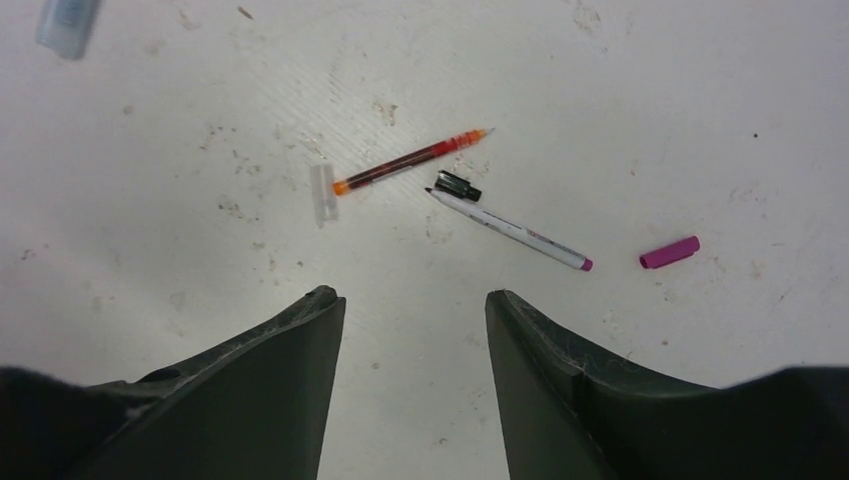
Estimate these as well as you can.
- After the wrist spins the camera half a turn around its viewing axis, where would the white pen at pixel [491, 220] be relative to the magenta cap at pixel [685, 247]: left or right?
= right
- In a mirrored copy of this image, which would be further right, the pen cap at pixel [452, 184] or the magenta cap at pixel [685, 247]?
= the pen cap
